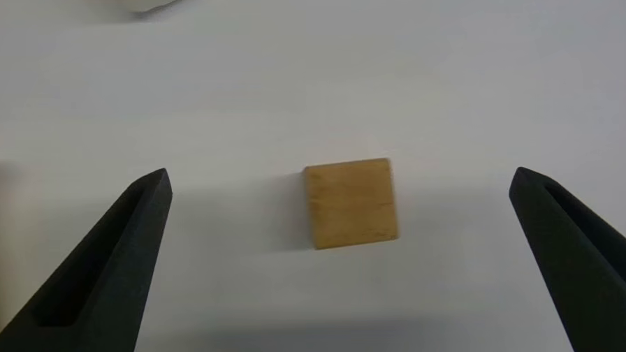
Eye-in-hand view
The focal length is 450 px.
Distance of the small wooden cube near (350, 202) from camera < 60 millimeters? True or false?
false
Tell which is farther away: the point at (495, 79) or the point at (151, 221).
point at (495, 79)
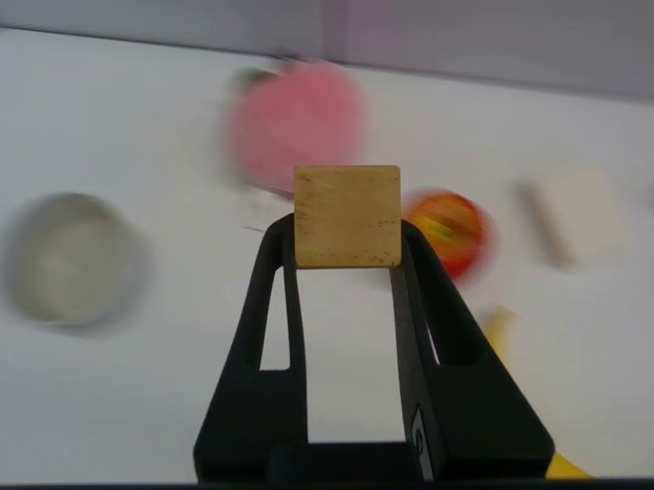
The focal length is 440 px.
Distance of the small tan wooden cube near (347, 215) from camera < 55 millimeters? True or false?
false
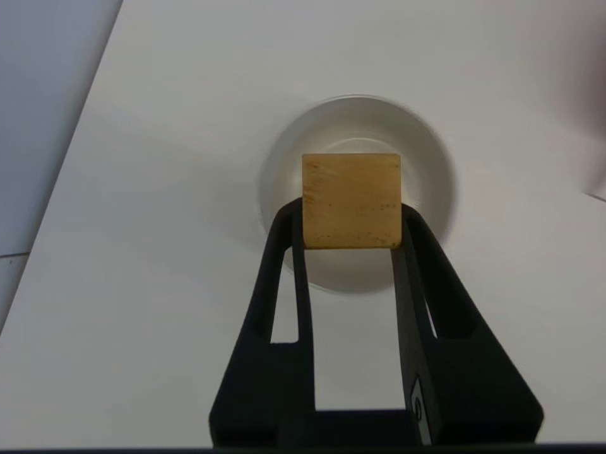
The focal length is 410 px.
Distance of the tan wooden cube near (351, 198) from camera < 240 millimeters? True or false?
true
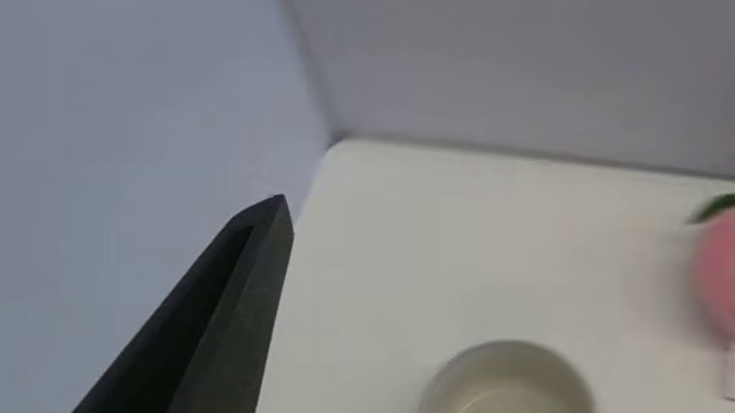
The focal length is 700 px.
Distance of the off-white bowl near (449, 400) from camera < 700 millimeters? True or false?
true
